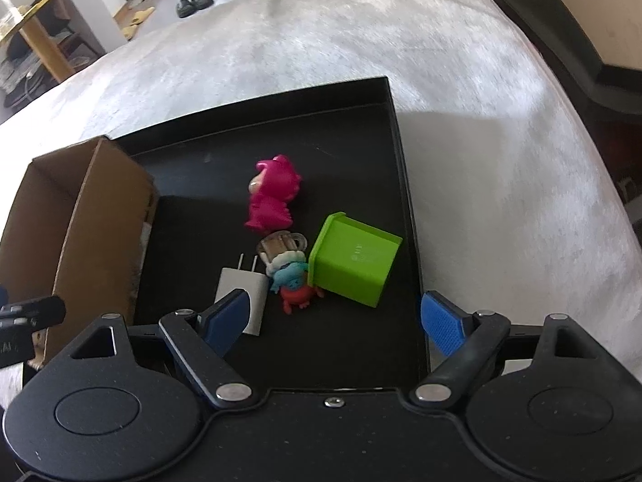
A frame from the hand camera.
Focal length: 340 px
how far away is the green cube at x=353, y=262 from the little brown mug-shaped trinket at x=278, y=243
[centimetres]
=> It's about 6.8 centimeters.
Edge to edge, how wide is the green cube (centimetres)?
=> Approximately 4.9 centimeters.
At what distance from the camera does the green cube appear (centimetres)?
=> 20.1 centimeters, roughly.
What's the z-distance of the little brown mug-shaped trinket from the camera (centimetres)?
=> About 24.4 centimeters from the camera.
